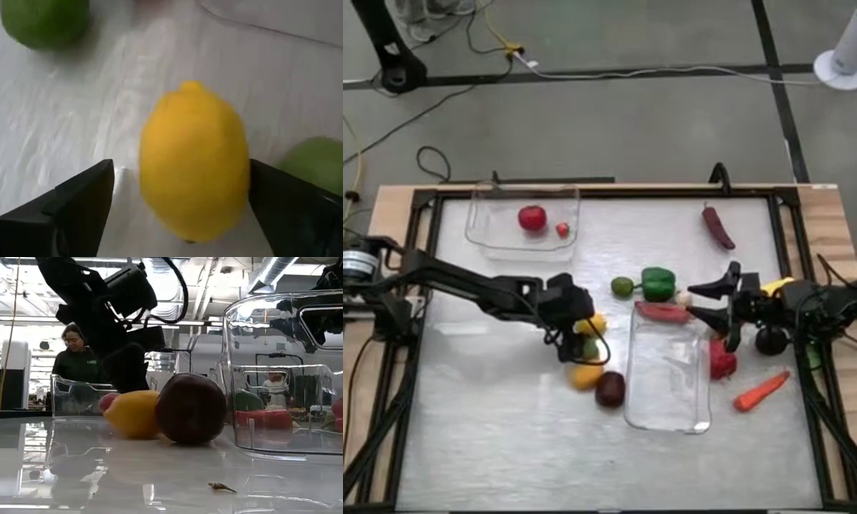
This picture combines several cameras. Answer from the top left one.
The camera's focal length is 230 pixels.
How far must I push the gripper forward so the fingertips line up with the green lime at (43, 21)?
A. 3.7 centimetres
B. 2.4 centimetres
A
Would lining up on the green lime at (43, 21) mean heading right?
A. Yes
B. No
B
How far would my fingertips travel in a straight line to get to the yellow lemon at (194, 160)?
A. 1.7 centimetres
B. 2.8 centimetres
B
